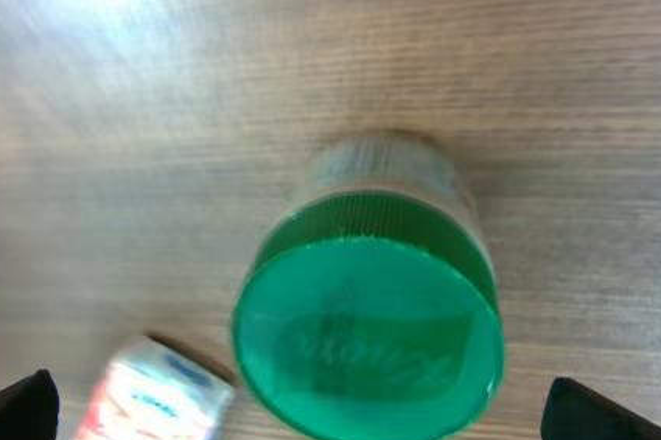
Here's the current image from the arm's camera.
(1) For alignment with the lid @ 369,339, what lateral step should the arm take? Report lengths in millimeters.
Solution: right by 16
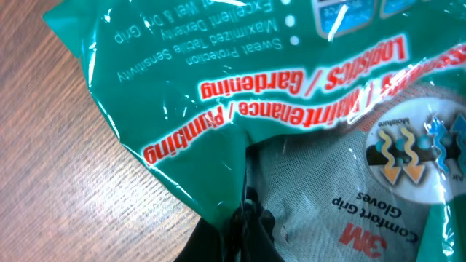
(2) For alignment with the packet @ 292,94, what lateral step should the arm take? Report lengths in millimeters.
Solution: right by 23
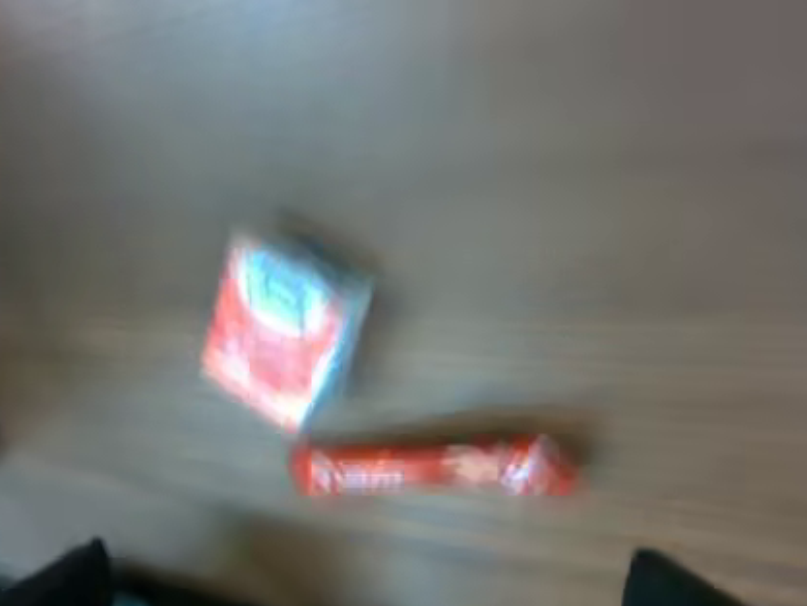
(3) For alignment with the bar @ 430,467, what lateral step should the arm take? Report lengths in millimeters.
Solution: right by 26
